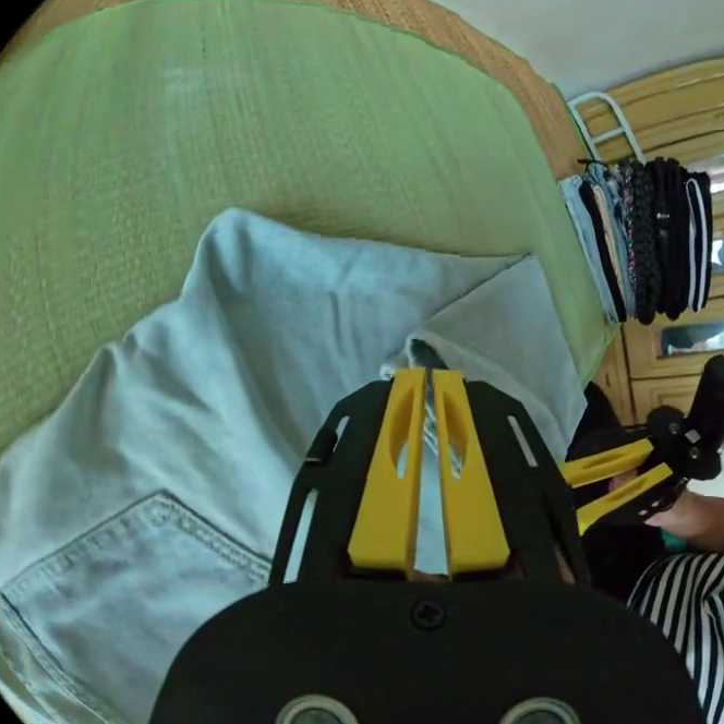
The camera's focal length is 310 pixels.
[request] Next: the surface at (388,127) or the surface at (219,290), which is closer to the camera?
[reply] surface at (219,290)
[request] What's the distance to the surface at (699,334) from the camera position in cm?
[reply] 110.1
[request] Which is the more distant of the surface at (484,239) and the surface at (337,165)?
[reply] surface at (484,239)
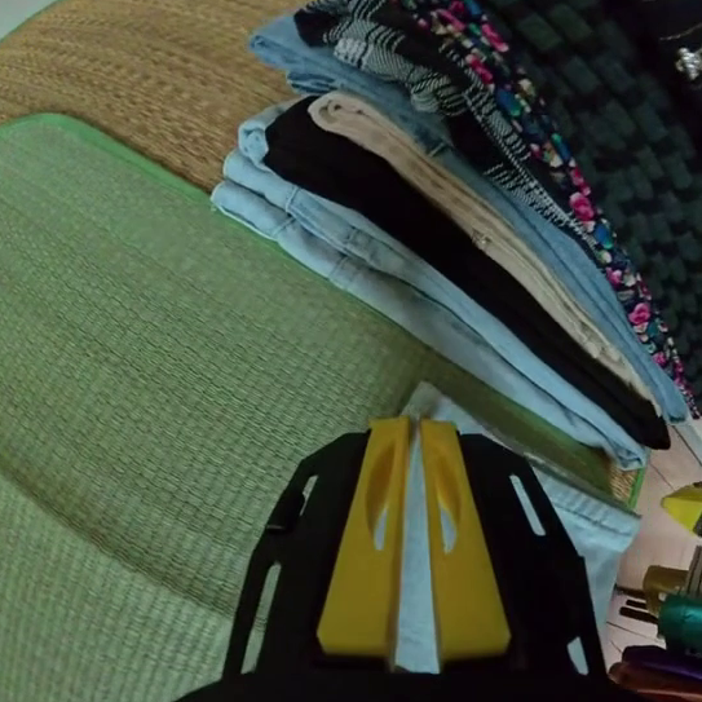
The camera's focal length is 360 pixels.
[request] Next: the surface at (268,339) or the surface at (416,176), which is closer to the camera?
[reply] surface at (416,176)
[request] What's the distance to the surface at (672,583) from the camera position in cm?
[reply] 68.2
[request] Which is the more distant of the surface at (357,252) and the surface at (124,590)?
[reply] surface at (357,252)
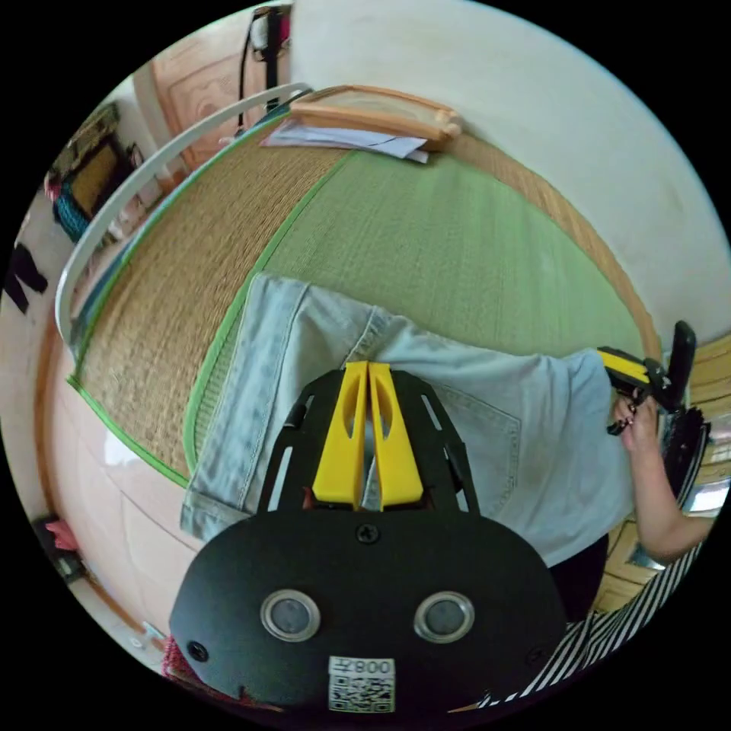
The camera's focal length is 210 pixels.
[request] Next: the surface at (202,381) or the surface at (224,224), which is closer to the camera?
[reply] surface at (202,381)
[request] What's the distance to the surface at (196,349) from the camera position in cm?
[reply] 19.2
